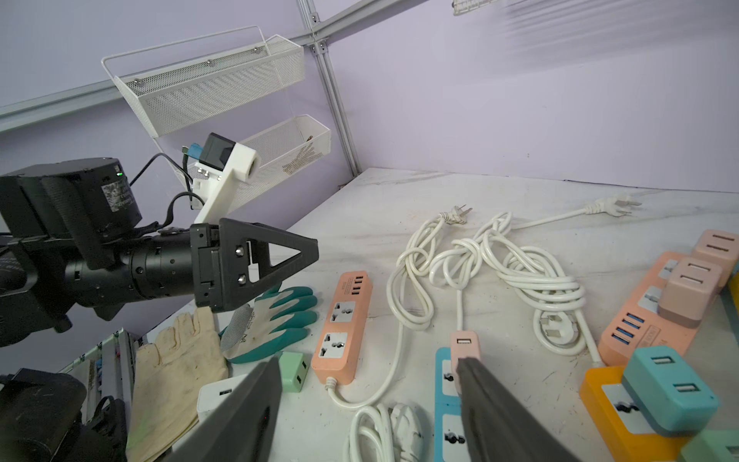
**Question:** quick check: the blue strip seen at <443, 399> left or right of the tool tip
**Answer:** right

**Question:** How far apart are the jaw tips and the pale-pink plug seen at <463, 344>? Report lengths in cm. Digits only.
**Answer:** 21.7

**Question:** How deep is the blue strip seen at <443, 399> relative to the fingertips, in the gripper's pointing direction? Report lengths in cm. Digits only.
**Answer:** 9.4

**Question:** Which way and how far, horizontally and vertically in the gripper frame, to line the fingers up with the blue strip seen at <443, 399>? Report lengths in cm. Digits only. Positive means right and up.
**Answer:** [7.5, -16.6]

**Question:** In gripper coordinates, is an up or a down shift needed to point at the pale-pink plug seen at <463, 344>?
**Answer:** down

